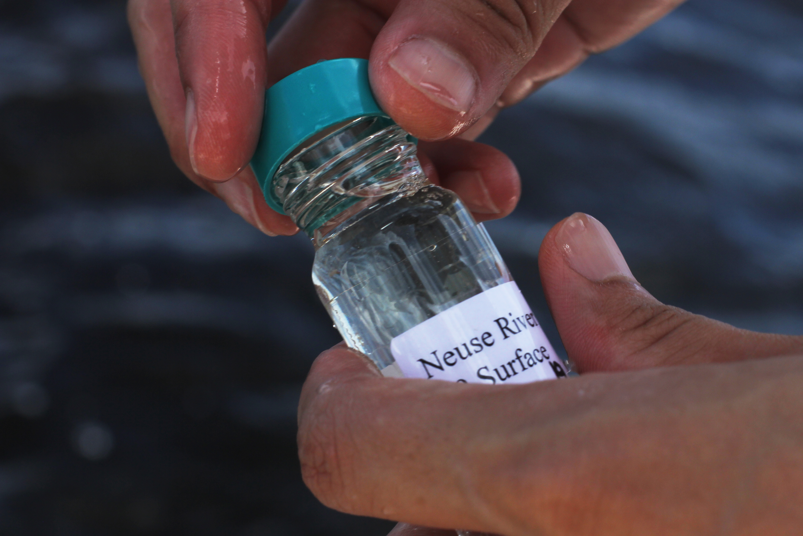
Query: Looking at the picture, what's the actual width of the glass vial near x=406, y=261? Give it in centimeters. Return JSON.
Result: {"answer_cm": 2.6}
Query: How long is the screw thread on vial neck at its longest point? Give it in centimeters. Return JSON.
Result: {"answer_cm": 2.2}
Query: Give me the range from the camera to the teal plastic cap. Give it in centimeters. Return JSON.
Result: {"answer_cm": 13.3}
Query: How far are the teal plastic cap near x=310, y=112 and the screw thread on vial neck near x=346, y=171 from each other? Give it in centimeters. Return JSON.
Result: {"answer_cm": 1.3}
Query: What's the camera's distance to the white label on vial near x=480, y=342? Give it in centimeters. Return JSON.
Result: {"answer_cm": 13.0}
